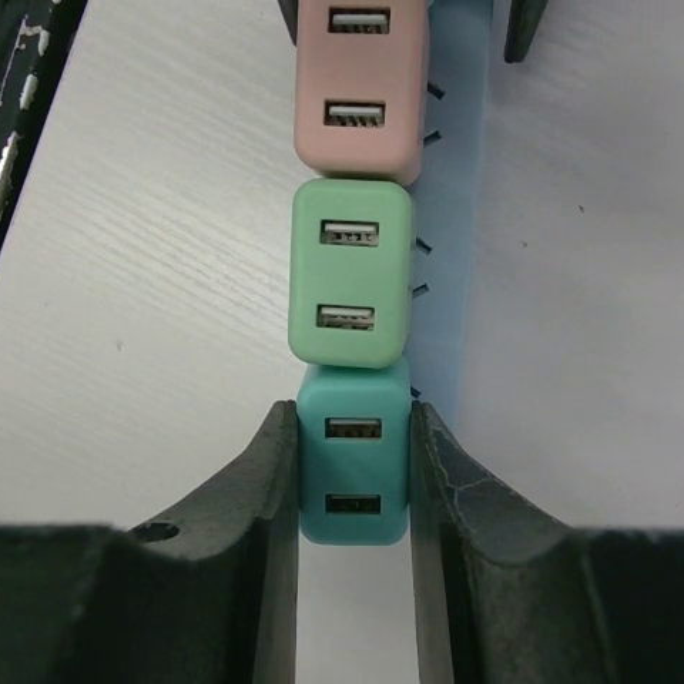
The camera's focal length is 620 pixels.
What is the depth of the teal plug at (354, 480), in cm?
14.4
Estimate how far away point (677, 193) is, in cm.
19.0
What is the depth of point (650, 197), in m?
0.191
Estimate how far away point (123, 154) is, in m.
0.204
